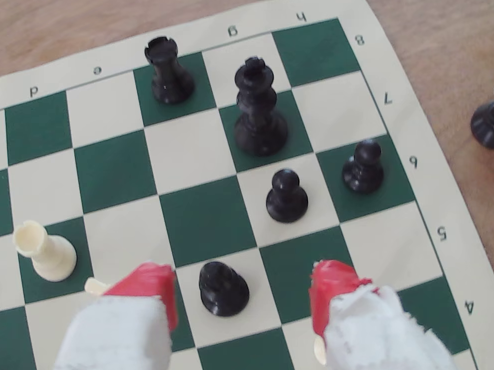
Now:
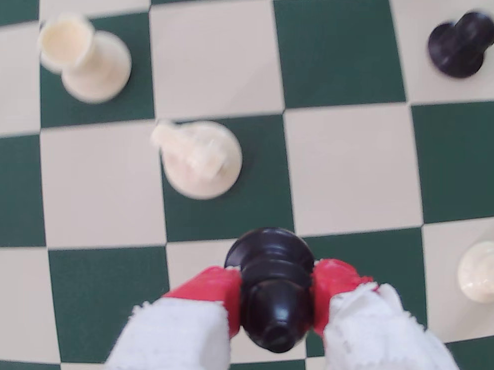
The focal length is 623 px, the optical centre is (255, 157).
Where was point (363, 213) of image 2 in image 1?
[239, 323]
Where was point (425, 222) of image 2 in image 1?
[283, 322]
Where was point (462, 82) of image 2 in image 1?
[296, 223]
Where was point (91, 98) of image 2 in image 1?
[53, 277]
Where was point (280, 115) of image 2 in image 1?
[174, 271]
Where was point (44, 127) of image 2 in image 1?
[27, 303]
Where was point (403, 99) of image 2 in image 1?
[254, 245]
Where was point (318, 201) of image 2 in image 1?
[208, 321]
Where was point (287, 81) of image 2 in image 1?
[175, 250]
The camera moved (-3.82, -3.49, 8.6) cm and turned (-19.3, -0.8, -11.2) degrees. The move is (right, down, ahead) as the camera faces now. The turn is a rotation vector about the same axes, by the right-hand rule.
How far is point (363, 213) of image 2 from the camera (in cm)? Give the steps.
Same point in image 1: (239, 323)
Lens distortion: too large to triangulate
Depth by eye ≈ 17.4 cm
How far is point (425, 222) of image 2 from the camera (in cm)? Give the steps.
Same point in image 1: (283, 322)
Lens distortion: too large to triangulate
Depth by eye ≈ 17.3 cm
